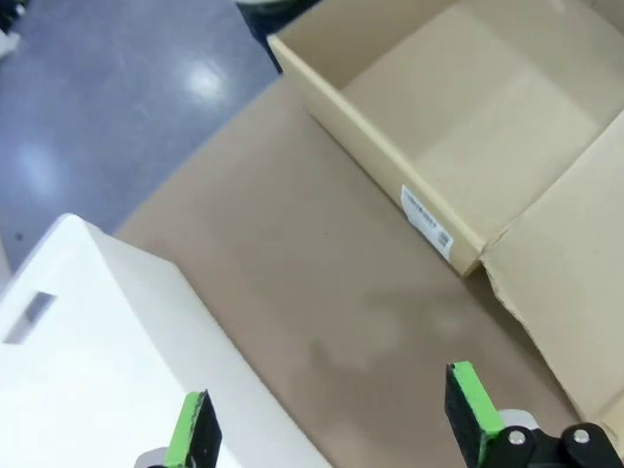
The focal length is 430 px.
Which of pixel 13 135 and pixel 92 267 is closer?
pixel 92 267

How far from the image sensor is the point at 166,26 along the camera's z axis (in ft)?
5.82

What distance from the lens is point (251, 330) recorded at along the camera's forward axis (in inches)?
14.89

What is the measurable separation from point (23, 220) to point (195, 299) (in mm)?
1900

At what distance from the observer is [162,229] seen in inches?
16.63

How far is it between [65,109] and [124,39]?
17.76 inches

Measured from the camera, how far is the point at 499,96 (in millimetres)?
362

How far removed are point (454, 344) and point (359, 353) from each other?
8.0 cm

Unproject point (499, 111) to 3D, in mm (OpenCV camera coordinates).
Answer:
(172, -114, 359)

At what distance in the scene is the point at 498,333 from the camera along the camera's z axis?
1.063ft

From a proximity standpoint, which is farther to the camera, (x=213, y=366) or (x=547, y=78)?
(x=547, y=78)

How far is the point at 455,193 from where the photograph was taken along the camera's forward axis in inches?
13.98

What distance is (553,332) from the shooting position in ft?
0.79

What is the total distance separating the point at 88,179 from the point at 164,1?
0.95 m

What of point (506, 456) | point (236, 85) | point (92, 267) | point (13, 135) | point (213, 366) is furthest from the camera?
point (13, 135)

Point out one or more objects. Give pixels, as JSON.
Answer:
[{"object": "white bin", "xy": [97, 370]}]

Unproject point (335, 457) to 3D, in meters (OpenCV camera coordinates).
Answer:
(0.019, 0.193, 0.337)

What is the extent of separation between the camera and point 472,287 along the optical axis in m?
0.34
